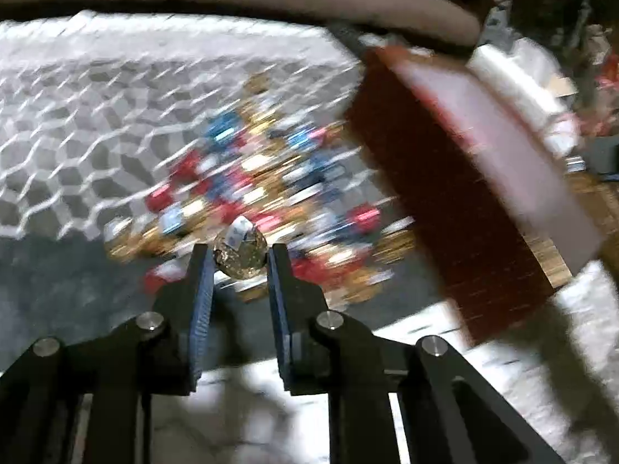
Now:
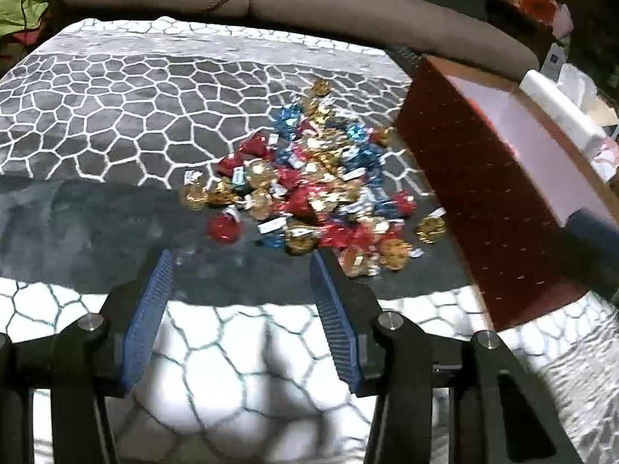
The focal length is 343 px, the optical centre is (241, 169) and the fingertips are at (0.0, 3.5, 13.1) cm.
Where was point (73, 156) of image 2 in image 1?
out of view
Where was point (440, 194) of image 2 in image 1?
[403, 201]
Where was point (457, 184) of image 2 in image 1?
[419, 188]
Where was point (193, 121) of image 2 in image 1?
[116, 143]
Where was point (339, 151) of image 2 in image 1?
[288, 167]
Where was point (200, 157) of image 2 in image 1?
[125, 192]
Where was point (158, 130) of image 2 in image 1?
[77, 159]
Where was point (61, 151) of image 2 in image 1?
out of view
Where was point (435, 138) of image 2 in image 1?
[391, 139]
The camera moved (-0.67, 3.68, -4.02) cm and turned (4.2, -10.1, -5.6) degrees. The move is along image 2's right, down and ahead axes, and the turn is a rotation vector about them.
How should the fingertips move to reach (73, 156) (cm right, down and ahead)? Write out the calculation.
Same point in image 1: out of view, so can't triangulate
Depth by eye ~ 26.6 cm
Right of the camera ~ -14.2 cm
Down from the camera ~ -1.1 cm
From the fingertips = (right, down, depth) - fingertips = (-14.2, -1.1, 26.6) - (0.0, 3.5, 13.1) = (-14.2, -4.6, 13.5) cm
Is that point where the fingertips would close? no
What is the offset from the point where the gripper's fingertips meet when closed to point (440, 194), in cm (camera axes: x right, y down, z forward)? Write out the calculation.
Same point in image 1: (403, 201)
Lens distortion: large, but it has little effect on this depth
Without the rotation = (403, 201) rotated by (-4.2, 10.1, 5.6) degrees = (481, 252)
Shift in y = 252 - 194 = 58 px
Pixels from centre = 252 - 169 = 83 px
Depth = (focal length * move down - pixels from centre * move ahead) / shift = (343 * 3.68 - 83 * (-4.02)) / 58 = (1262.24 - (-333.66)) / 58 = 1595.9 / 58 = 27.5 cm
Right of the camera ~ 18.1 cm
Down from the camera ~ 2.3 cm
From the fingertips = (right, down, depth) - fingertips = (18.1, 2.3, 27.5) - (0.0, 3.5, 13.1) = (18.1, -1.2, 14.4) cm
Is that point where the fingertips would close? no
